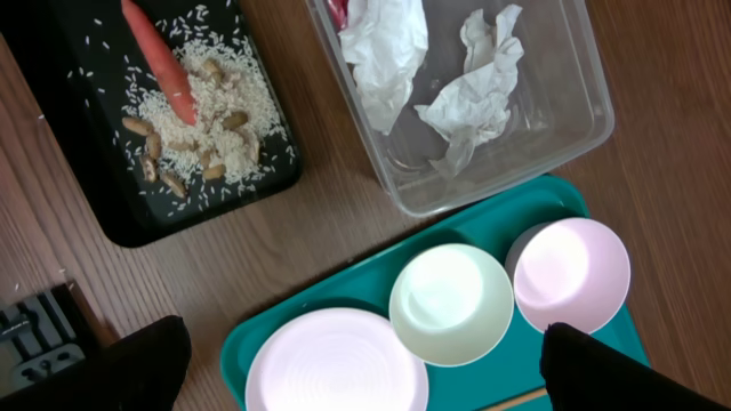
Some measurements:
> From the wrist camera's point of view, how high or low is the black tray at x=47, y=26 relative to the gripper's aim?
2.8 inches up.
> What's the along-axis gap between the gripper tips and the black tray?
11.6 inches.
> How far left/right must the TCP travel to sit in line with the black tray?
11.3 inches left.
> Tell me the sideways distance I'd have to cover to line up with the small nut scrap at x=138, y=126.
8.4 inches left.
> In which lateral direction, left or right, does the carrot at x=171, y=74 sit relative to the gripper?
Left.
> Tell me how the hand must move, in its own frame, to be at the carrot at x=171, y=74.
6.7 inches left / 1.4 inches up / 10.5 inches forward.
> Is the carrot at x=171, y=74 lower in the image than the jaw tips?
No.
